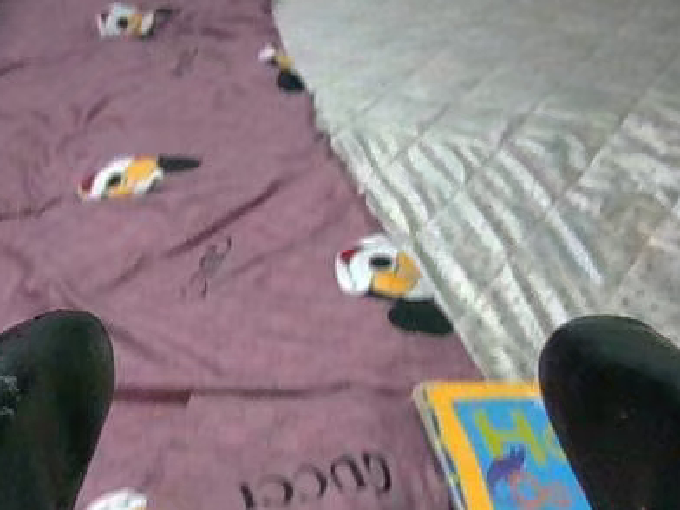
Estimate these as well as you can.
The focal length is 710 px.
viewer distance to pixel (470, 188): 28.9 inches
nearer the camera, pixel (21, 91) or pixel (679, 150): pixel (679, 150)
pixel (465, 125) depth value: 33.1 inches
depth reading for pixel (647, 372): 3.1 inches
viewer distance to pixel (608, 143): 31.0 inches
